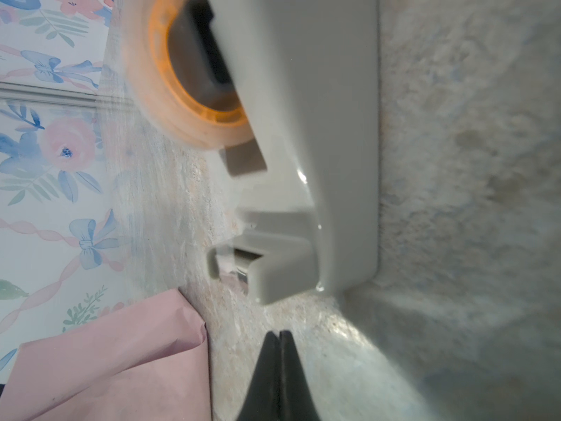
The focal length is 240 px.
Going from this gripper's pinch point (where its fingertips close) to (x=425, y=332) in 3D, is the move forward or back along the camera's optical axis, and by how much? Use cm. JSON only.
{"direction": "back", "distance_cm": 2.0}

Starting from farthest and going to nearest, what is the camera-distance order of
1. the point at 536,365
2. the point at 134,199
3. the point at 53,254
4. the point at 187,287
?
the point at 53,254 > the point at 134,199 > the point at 187,287 > the point at 536,365

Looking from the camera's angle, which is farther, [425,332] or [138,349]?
[138,349]

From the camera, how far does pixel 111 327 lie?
0.214 metres

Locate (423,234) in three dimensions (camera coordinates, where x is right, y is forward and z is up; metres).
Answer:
(0.042, 0.071, -0.007)

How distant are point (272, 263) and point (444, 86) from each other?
6.3 cm

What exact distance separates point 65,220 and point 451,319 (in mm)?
894

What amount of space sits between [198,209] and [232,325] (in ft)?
0.297

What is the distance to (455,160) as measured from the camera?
6.3 centimetres

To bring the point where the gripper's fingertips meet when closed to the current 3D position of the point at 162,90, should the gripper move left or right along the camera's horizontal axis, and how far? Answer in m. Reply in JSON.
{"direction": "left", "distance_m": 0.027}

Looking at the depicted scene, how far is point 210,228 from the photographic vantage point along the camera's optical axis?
185mm

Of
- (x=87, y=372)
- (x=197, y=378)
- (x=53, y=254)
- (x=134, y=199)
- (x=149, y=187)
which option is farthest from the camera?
(x=53, y=254)

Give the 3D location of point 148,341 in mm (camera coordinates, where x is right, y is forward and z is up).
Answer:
(-111, 197, -103)

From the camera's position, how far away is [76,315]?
680mm

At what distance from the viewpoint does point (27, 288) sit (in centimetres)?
61.4

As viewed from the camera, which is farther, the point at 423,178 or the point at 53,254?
the point at 53,254

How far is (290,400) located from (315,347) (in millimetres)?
55

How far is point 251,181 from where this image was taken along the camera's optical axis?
76 millimetres

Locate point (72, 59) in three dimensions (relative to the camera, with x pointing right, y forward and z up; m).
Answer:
(-0.456, 0.512, 0.312)

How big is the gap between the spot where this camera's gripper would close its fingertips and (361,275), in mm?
45

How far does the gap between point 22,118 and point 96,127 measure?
0.158 metres

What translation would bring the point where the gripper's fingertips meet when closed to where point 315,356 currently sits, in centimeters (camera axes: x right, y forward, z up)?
(1.9, 1.9, -1.5)

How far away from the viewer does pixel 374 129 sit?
0.073 metres

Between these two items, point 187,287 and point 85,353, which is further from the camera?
point 187,287

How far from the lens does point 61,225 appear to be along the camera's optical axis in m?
0.662

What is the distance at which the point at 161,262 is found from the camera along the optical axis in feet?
1.040

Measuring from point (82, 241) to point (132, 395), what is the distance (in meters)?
0.693
